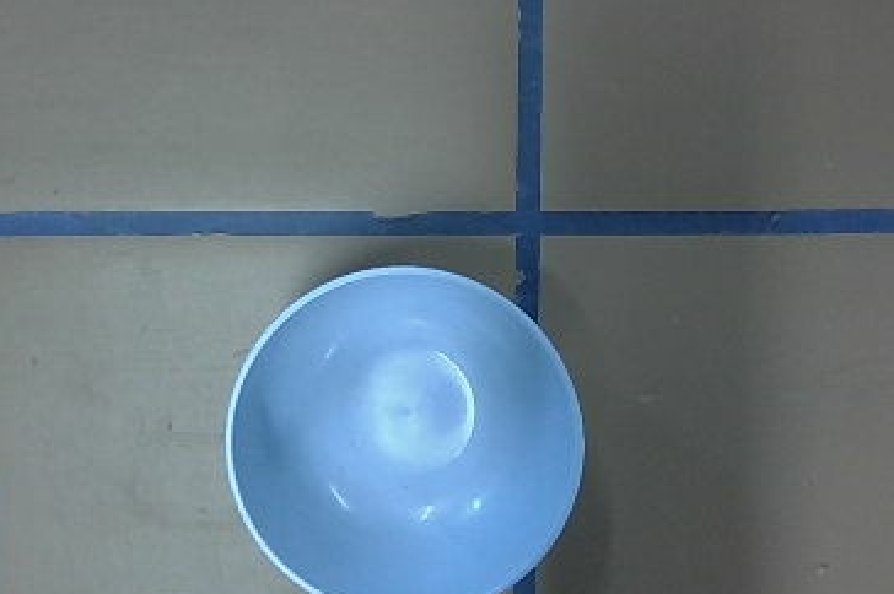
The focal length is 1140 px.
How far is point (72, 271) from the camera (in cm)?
48.7
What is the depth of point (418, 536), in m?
0.482
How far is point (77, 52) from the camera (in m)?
0.475
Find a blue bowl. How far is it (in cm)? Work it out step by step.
Pixel: (404, 420)
Opposite edges: (227, 443), (583, 443)
Size in the image = 583 - 227 = 356 px
Physical size ~ 14.1 cm
Depth = focal length * physical size / size in the image = 1140 * 14.1 / 356 = 45.2 cm
